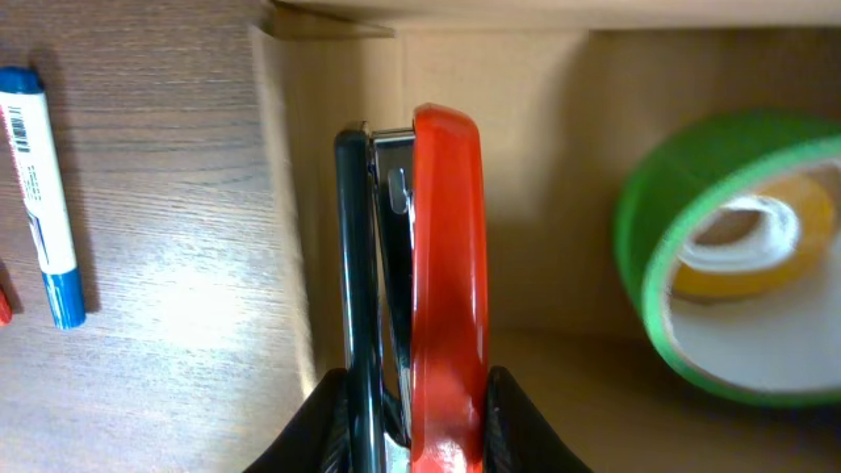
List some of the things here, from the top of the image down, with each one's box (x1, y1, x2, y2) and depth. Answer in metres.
1. cardboard box: [252, 0, 841, 472], 0.158 m
2. blue and white marker: [0, 67, 85, 330], 0.180 m
3. green tape roll: [614, 112, 841, 406], 0.131 m
4. yellow tape roll: [673, 175, 836, 298], 0.148 m

